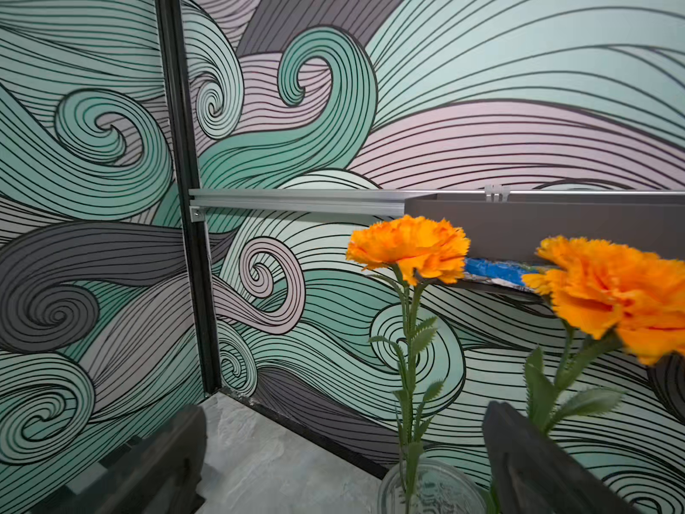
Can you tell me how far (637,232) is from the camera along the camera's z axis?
0.156m

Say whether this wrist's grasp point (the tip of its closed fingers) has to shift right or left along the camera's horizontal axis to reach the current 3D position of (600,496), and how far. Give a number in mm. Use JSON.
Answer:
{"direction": "right", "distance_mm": 54}

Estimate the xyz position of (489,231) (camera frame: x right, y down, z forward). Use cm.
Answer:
(9.7, -1.6, 19.1)

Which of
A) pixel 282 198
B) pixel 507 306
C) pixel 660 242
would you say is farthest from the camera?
pixel 282 198

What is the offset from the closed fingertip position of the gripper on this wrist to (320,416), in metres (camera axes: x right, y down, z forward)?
(-0.038, 0.213, 0.417)

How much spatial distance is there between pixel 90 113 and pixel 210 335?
0.426 metres

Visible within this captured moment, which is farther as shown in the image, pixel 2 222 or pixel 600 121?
pixel 2 222

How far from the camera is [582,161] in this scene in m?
0.281

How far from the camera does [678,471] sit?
0.306 meters

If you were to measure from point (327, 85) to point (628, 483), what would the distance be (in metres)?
0.577

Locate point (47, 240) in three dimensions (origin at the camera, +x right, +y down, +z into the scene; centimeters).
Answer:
(-43.1, -2.2, 41.5)

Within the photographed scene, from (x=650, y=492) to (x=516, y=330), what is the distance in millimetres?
207

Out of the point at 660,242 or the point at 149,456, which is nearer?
the point at 149,456

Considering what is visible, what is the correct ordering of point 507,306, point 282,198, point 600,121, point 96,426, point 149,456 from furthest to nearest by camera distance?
point 96,426
point 282,198
point 507,306
point 600,121
point 149,456

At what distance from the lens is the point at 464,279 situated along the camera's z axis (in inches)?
8.25

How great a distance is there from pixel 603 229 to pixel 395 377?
0.332 m

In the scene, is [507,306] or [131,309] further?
[131,309]

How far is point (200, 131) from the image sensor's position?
1.776 ft

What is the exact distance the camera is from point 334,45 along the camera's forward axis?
382 millimetres

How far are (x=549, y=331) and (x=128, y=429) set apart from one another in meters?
0.700

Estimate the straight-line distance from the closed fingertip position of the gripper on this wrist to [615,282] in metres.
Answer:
0.136

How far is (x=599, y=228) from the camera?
6.45 inches

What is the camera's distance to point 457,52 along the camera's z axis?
315 mm

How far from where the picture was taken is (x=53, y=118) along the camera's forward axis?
404 mm

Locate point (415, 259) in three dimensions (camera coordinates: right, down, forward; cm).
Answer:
(4.8, 0.1, 19.0)

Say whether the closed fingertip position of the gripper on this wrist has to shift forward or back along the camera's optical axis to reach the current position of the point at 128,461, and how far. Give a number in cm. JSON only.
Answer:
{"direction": "back", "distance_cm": 2.5}

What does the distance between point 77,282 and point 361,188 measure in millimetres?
468
